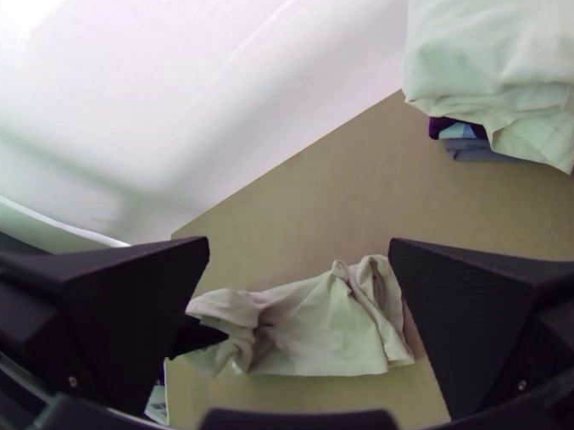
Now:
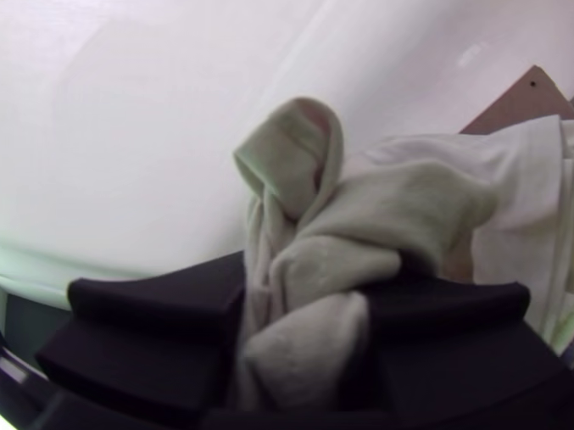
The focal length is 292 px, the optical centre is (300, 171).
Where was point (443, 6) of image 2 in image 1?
out of view
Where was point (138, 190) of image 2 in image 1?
[167, 13]
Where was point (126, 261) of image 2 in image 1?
[95, 140]
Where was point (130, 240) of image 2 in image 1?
[114, 100]
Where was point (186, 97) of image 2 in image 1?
out of view
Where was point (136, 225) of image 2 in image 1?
[134, 74]
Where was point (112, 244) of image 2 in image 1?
[89, 106]
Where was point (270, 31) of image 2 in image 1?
out of view
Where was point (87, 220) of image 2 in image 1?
[78, 57]
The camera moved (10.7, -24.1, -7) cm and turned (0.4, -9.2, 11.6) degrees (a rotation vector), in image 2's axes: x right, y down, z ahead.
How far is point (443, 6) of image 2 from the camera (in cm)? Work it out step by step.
Same point in image 1: out of view, so can't triangulate
Depth: about 31.0 cm
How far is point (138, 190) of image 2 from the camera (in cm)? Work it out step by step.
Same point in image 1: (167, 13)
Lens distortion: too large to triangulate
Depth: about 48.3 cm
